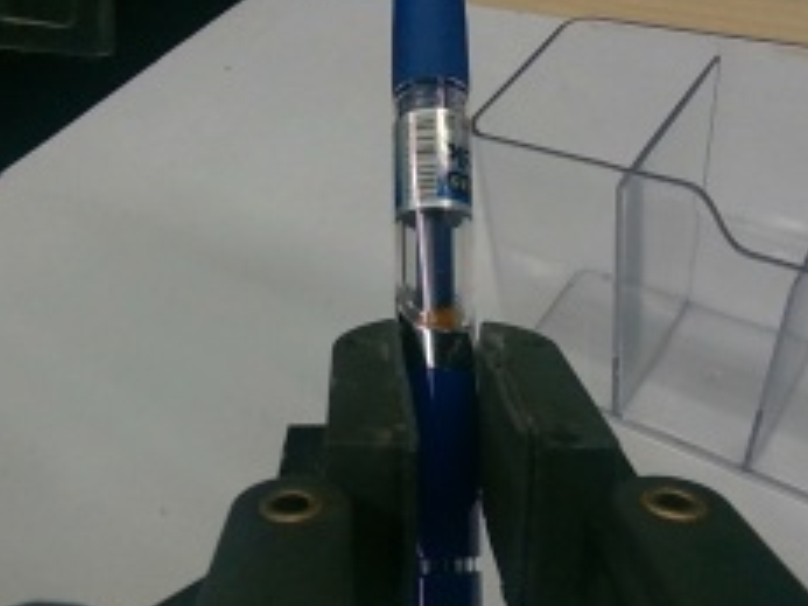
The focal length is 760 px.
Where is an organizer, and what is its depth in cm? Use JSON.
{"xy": [788, 215], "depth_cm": 21.8}
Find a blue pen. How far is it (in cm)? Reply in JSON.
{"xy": [431, 138], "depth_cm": 9.2}
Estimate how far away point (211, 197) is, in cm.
37.7
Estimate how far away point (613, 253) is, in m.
0.189
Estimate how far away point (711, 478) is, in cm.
22.5
